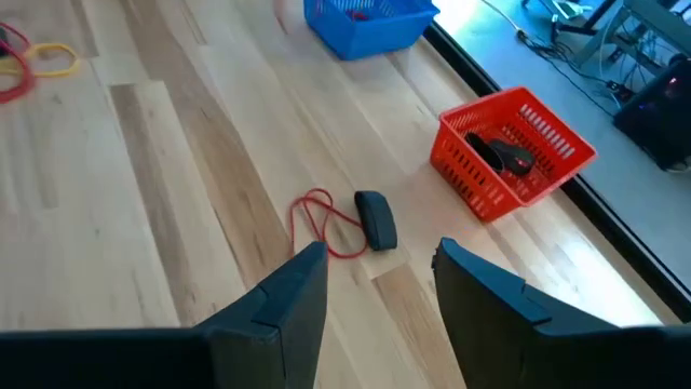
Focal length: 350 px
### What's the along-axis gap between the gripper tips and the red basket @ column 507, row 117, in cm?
About 32.3 centimetres, forward only.

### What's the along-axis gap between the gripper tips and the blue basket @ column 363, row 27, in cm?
About 32.7 centimetres, forward only.

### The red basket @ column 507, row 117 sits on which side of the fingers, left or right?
Right!

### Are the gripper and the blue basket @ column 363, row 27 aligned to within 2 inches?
no

